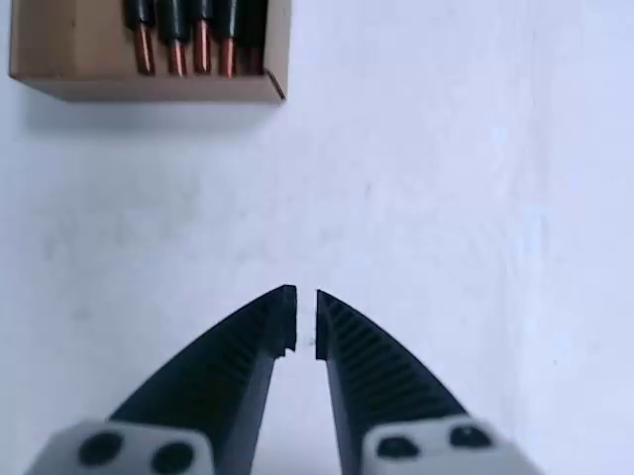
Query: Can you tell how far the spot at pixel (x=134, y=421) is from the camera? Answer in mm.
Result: Somewhere near 82 millimeters.
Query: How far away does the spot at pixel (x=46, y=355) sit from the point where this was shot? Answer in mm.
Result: Close to 292 millimeters.
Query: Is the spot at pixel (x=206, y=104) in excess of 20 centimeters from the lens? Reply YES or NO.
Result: YES
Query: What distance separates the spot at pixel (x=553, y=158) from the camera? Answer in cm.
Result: The depth is 26.4 centimeters.
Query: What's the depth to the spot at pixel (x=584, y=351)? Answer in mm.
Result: I'd estimate 264 millimeters.
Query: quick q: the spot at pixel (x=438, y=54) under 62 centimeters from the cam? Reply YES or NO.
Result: YES
